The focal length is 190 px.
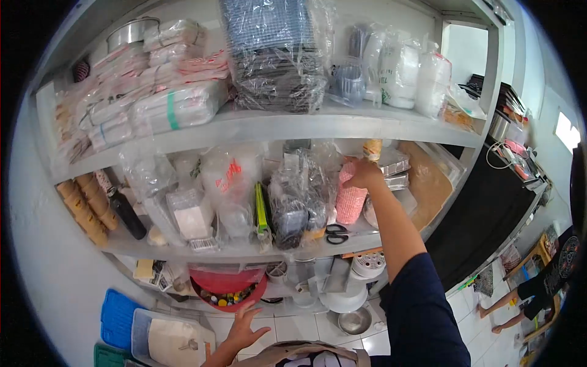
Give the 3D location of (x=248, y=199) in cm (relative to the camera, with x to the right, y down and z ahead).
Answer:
(-14.6, 2.5, 54.7)

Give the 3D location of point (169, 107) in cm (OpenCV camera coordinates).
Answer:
(-21.1, -13.6, 23.4)

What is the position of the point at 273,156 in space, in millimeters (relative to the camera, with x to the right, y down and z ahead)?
(-90, -124, 677)

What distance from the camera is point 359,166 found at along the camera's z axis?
19.42 inches

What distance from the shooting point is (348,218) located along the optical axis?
2.047ft

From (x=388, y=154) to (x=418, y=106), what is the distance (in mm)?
253

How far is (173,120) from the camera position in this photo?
0.242m

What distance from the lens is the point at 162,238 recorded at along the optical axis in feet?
1.624

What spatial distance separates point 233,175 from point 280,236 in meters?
0.256

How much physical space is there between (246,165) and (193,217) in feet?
0.777

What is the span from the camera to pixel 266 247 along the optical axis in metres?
0.532

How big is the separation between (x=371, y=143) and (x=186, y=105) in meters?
0.526

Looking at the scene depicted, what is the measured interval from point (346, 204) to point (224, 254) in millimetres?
428

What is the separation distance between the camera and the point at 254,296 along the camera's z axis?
70.4 cm

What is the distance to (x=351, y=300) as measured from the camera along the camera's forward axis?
44.21 inches

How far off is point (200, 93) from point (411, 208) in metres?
0.690

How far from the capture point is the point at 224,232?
539 millimetres

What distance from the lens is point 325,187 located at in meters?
0.570
